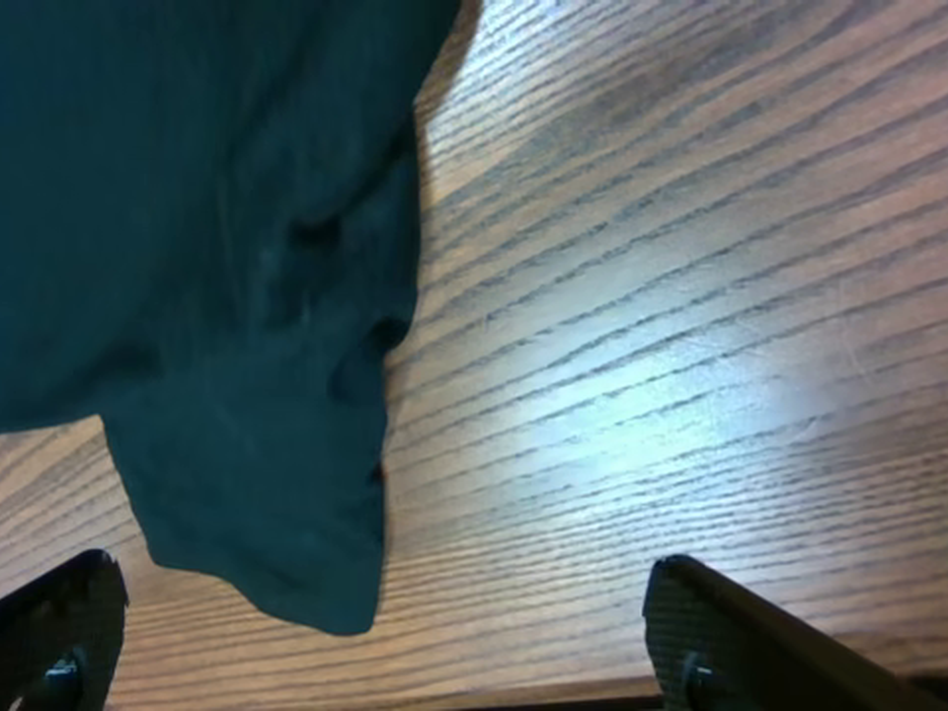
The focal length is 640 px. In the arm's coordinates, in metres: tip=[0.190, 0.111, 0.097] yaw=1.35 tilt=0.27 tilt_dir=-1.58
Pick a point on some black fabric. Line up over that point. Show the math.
Black fabric: pixel (87, 204)
Going straight down, the gripper lands at: (481, 304)
Error right in the picture ≈ -0.131 m
Error up in the picture ≈ 0.021 m
Picture right, in the arm's axes = (cos(yaw), sin(yaw)) = (cos(1.35), sin(1.35)) = (0.219, 0.976)
Picture up, in the arm's axes = (-sin(yaw), cos(yaw)) = (-0.976, 0.219)
Move = error right × picture right + error up × picture up = -0.131 × (0.219, 0.976) + 0.021 × (-0.976, 0.219) = (-0.049, -0.123) m
Target = tip + move = (0.190, 0.111) + (-0.049, -0.123) = (0.141, -0.012) m
Distance to move = √((-0.049)² + (-0.123)²) = 0.132 m
Lined up before the move (within 0.02 m)? 0.132 ≥ 0.02, so no
